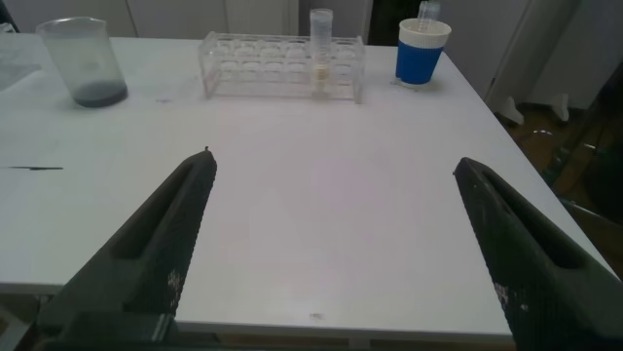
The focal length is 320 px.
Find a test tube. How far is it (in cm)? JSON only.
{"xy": [318, 38], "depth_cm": 44.1}
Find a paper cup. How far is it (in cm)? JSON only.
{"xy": [421, 45], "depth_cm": 47.3}
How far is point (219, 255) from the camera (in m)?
0.28
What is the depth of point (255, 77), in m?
0.47
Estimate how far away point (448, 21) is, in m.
1.42
